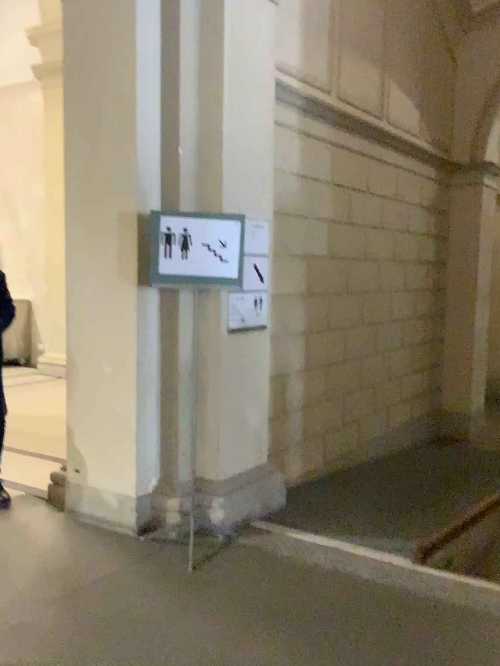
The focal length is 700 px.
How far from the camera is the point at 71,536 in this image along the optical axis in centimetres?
388

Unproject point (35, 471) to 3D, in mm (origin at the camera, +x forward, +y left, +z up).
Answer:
(4932, 1526, -990)

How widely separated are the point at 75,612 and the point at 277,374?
7.42 feet

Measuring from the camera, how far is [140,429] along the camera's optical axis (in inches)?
156

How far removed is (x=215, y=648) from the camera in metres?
2.79

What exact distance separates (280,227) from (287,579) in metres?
2.45

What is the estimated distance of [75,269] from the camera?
158 inches

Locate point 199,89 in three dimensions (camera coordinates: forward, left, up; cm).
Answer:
(387, 28, 135)

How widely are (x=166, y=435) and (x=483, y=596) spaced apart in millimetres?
1878

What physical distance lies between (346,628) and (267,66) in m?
3.14

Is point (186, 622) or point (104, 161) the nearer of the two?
point (186, 622)

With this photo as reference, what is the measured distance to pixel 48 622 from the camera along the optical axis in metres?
2.95

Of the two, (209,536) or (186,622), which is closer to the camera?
(186,622)

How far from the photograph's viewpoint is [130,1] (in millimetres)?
3808

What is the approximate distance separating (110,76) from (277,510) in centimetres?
276

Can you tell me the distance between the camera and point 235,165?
13.3 feet

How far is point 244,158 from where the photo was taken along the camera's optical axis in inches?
162

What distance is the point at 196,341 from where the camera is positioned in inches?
155

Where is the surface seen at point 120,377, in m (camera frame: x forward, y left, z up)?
(3.93, 0.73, -0.25)

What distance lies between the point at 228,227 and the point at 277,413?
163 centimetres
